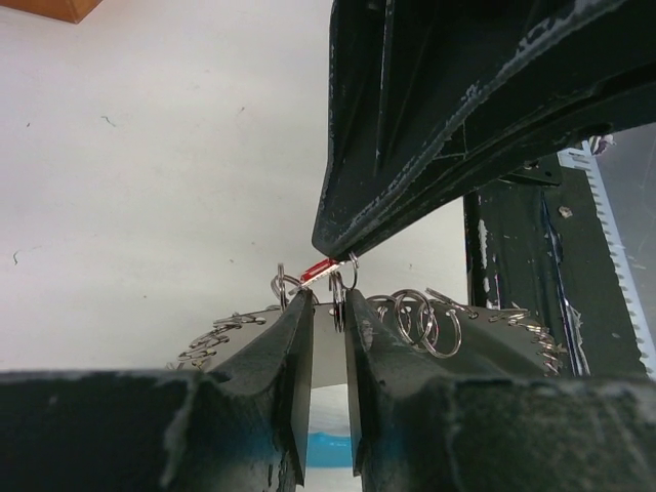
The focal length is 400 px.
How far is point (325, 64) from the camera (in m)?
0.42
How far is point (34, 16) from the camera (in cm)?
38.5
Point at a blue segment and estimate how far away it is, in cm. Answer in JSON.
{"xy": [329, 451], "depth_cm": 21.3}
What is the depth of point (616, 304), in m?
0.30
